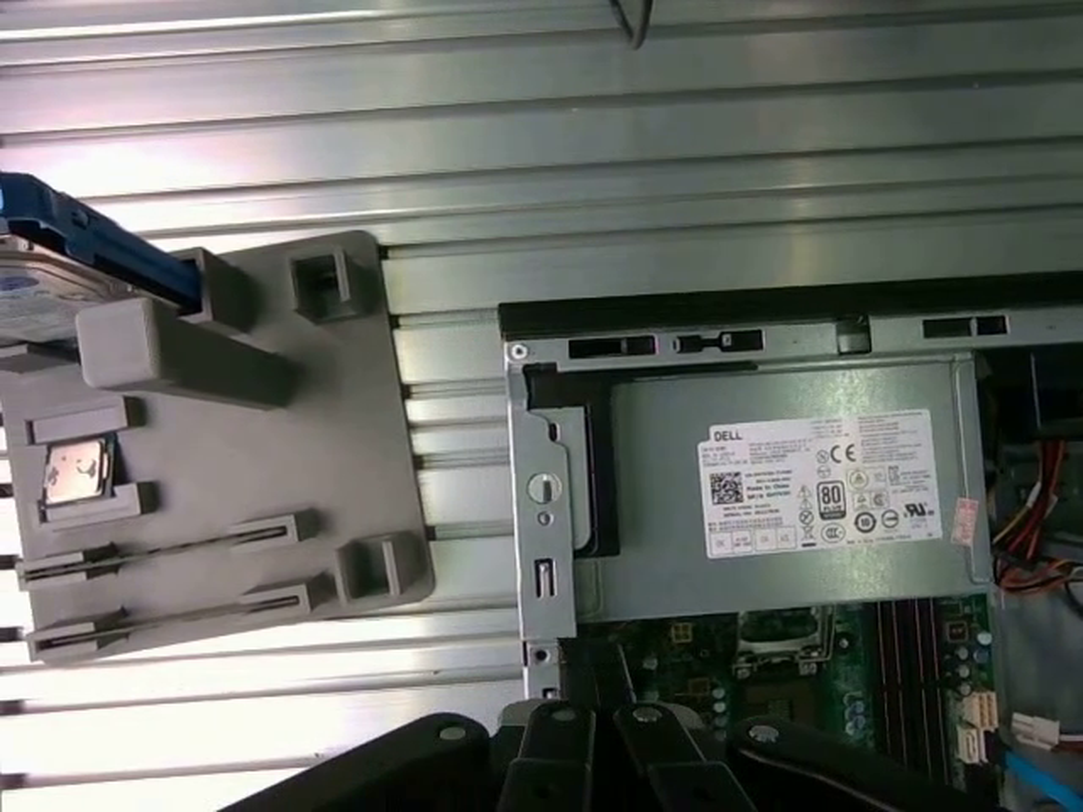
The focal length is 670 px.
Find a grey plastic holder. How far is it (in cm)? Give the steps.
Location: (246, 516)
Edge pixels: (13, 477), (403, 415)
Apparent size = √((403 − 13)² + (477 − 415)²) = 395 px
Physical size ≈ 21.6 cm
Distance = focal length × physical size / apparent size = 670 × 21.6 / 395 = 36.6 cm
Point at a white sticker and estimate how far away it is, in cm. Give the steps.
Location: (824, 482)
Edge pixels: (703, 493), (934, 473)
Apparent size = √((934 − 703)² + (493 − 473)²) = 232 px
Physical size ≈ 7.6 cm
Distance = focal length × physical size / apparent size = 670 × 7.6 / 232 = 21.9 cm
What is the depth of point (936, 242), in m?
0.38
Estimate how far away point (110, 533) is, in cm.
36.1
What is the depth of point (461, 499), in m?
0.37
